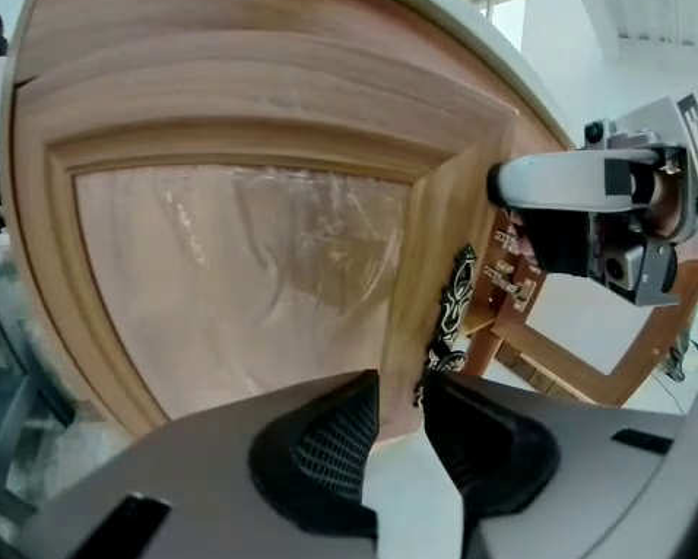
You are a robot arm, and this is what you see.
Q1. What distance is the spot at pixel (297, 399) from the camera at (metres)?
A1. 0.08

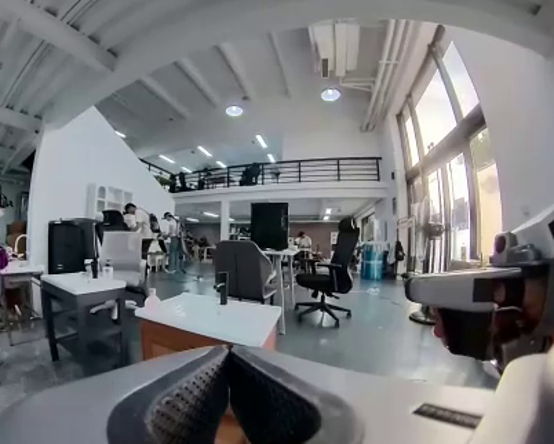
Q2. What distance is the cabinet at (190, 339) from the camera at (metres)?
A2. 0.71

